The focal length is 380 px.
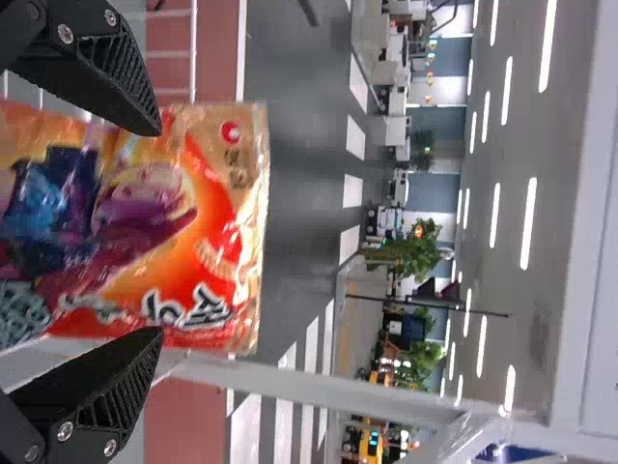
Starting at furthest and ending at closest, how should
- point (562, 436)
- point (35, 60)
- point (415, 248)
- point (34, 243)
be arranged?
point (415, 248)
point (562, 436)
point (34, 243)
point (35, 60)

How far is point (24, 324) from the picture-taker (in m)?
0.188

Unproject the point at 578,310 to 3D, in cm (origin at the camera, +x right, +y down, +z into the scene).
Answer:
(14.9, 4.6, 21.1)

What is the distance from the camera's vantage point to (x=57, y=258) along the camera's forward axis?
0.181m

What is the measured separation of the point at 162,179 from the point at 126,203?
0.074 ft

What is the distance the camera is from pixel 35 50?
0.328ft

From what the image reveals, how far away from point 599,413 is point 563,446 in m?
0.033

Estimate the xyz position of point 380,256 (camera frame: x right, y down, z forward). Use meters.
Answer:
(1.216, 0.485, 6.866)

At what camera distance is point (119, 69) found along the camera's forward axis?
125 millimetres

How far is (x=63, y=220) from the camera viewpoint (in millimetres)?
184

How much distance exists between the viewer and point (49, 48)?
10.0 cm

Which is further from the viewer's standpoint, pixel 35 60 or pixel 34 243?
pixel 34 243

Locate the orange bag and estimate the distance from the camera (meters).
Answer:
(222, 260), 0.225 meters

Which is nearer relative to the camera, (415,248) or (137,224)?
(137,224)

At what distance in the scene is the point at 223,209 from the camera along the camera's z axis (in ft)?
0.739

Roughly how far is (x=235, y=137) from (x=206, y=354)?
16.4 cm

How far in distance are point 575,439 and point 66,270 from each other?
0.986 ft

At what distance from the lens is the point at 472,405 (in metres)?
0.244
